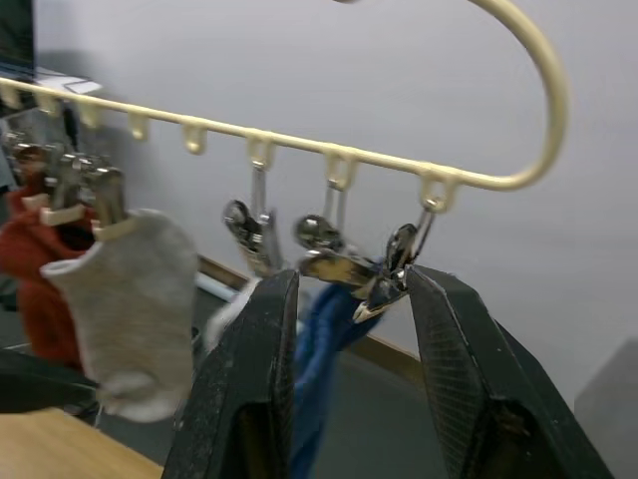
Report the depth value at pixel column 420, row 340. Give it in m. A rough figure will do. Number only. 0.09
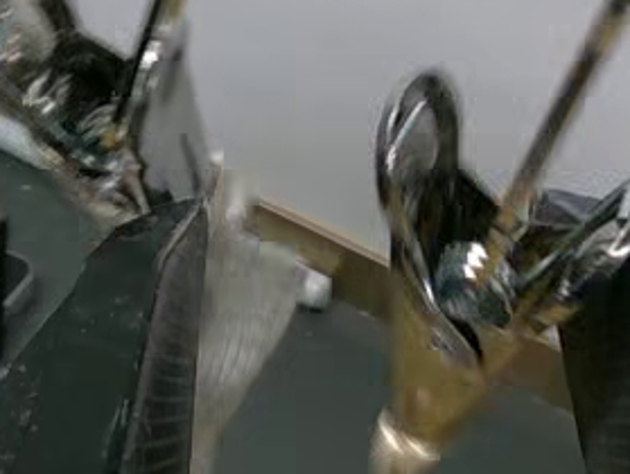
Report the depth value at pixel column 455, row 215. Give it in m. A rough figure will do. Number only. 0.10
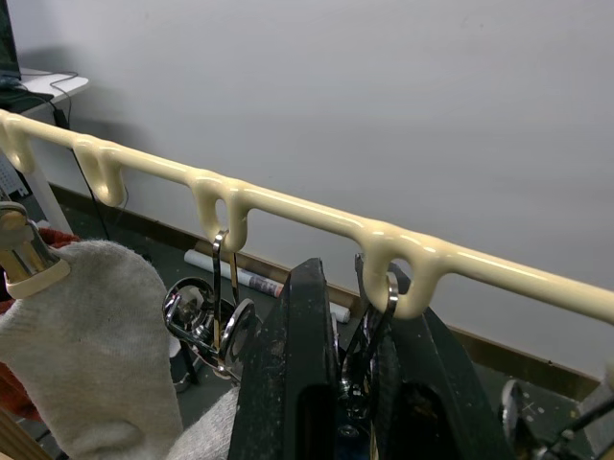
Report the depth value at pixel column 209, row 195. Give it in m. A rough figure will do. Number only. 0.08
